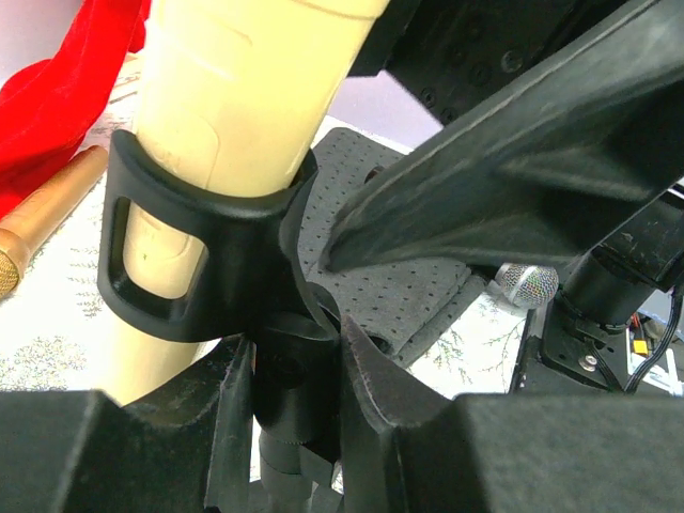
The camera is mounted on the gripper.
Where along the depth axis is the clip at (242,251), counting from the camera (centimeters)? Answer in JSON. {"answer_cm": 9.1}
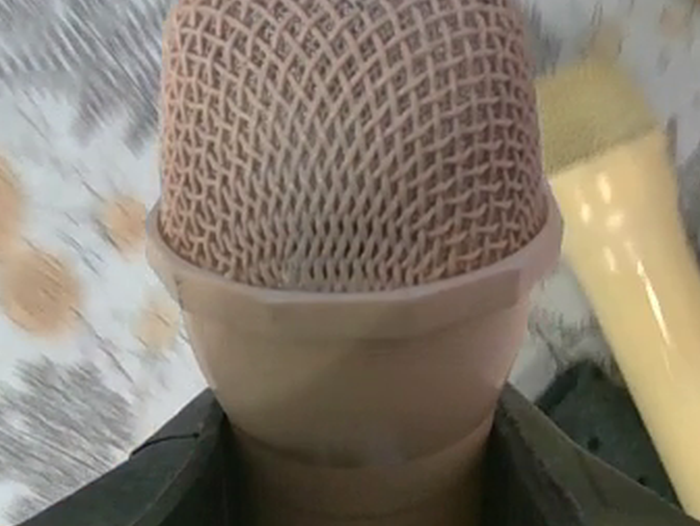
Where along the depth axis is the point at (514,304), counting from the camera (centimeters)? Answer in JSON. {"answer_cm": 9.9}
